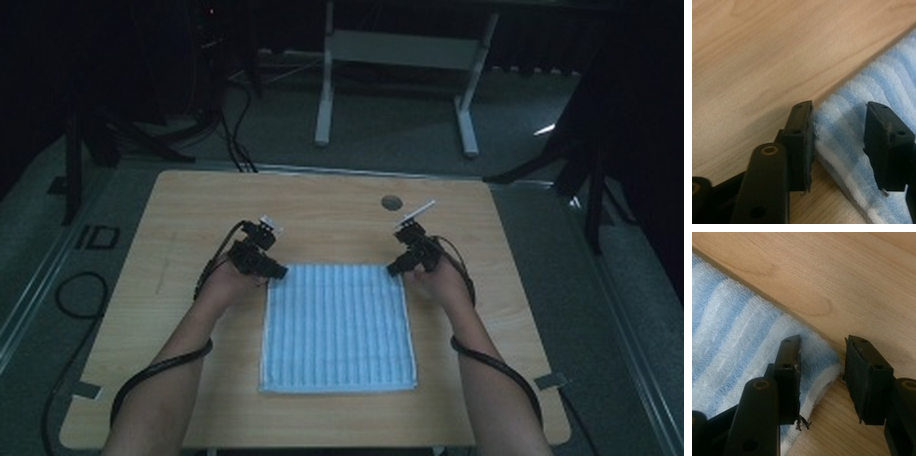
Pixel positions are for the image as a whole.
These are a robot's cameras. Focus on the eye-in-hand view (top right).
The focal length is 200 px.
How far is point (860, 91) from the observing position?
4.03 inches

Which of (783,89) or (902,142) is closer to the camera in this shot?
(902,142)

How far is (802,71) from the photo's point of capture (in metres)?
0.125

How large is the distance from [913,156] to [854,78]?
59mm

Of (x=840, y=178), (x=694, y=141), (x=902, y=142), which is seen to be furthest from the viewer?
(x=694, y=141)

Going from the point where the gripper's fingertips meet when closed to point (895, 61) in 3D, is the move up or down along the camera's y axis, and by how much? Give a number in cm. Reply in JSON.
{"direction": "up", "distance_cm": 3.7}

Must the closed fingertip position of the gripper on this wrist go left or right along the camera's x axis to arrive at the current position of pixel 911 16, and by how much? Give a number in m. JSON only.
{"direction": "right", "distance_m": 0.056}

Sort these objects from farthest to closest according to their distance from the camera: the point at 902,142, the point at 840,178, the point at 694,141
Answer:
the point at 694,141, the point at 840,178, the point at 902,142

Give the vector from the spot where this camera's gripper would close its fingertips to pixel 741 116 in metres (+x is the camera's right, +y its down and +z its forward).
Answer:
(-0.055, -0.005, 0.007)

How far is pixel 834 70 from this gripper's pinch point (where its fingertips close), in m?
0.036

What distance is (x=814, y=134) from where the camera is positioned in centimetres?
9.6

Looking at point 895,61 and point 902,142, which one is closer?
point 902,142

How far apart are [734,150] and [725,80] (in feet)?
0.135

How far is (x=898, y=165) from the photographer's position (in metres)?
0.073

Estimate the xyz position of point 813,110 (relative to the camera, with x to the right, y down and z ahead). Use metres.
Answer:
(0.005, -0.001, 0.100)

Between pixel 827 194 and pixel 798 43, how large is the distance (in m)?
0.092

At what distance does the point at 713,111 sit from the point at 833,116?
68mm

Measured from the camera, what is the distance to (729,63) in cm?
12.5

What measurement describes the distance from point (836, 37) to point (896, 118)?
73 millimetres

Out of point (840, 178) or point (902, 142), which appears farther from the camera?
point (840, 178)

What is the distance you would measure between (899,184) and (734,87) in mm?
100

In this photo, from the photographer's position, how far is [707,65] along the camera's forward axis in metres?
0.124

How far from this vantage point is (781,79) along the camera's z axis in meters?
0.123

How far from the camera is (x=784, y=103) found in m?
0.121

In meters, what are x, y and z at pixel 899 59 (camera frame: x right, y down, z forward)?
(0.055, -0.031, 0.113)

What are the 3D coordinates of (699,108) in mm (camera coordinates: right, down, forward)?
(-59, -2, 119)

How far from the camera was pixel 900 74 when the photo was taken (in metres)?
0.107
